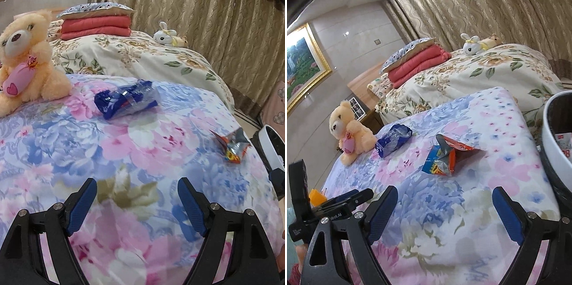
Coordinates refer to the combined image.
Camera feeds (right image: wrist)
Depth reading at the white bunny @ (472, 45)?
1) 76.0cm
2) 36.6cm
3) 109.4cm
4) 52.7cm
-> 1
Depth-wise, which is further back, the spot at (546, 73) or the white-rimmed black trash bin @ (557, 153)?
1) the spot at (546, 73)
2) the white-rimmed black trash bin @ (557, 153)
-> 1
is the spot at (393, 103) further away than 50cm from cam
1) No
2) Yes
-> 2
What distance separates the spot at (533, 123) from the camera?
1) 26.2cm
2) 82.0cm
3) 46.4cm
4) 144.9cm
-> 3
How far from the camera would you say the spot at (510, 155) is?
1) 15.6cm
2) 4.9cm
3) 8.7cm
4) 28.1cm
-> 1
